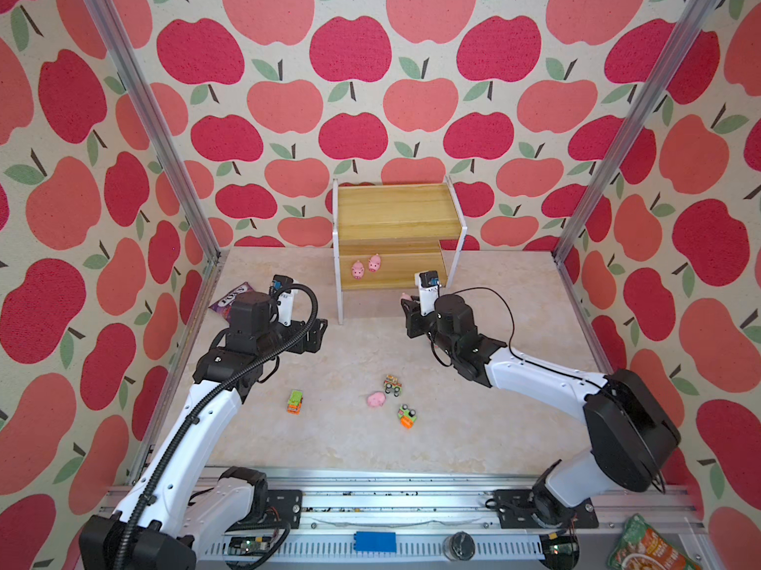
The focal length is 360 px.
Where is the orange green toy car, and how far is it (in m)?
(294, 404), 0.875 m
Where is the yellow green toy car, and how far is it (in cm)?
(392, 384), 90.3 cm
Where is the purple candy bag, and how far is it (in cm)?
(223, 305), 106.2 cm
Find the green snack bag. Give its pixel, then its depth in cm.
(642, 547), 70.0 cm
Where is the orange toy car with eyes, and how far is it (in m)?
(407, 416), 0.859 m
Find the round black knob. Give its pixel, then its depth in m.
(459, 546), 0.628 m
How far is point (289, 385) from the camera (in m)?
0.934
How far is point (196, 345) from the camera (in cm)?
101.9
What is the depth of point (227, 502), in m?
0.578
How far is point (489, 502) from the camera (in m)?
0.739
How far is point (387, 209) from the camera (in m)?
0.864
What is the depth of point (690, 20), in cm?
73.5
